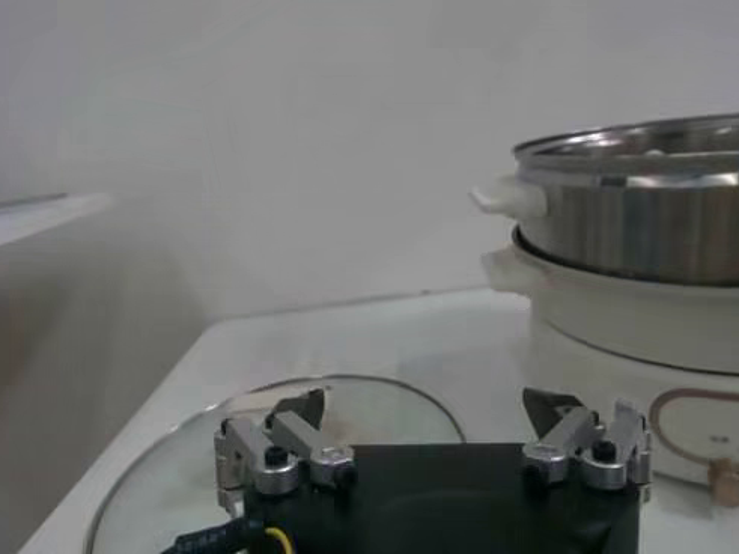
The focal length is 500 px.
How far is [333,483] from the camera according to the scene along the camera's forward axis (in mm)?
160

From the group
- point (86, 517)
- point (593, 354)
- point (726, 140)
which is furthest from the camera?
point (726, 140)

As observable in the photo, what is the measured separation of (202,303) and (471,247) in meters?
0.41

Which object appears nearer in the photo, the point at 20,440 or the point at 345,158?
the point at 345,158

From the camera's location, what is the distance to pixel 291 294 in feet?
2.42

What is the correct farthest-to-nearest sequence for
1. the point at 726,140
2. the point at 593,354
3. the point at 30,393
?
the point at 30,393, the point at 726,140, the point at 593,354

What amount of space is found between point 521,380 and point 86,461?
2.413ft

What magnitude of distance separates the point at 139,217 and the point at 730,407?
70.6cm

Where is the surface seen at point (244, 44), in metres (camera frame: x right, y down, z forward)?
(-0.157, -0.295, 0.639)

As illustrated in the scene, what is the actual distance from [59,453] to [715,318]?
933mm

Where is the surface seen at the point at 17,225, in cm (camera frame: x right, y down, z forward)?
(-31.4, -4.6, 45.8)

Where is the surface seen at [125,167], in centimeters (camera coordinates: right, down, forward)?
(-32.9, -14.8, 68.9)

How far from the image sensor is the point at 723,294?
0.845 ft

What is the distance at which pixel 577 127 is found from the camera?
659mm

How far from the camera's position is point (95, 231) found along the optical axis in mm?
716

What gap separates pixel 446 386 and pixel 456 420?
65 mm

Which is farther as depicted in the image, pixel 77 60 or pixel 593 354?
pixel 77 60

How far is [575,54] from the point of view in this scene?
63.0cm

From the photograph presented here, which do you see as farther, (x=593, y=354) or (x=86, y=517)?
(x=86, y=517)

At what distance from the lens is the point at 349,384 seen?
50.8 centimetres

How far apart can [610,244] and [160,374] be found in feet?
2.28

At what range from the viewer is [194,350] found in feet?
2.15

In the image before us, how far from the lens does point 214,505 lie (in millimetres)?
373
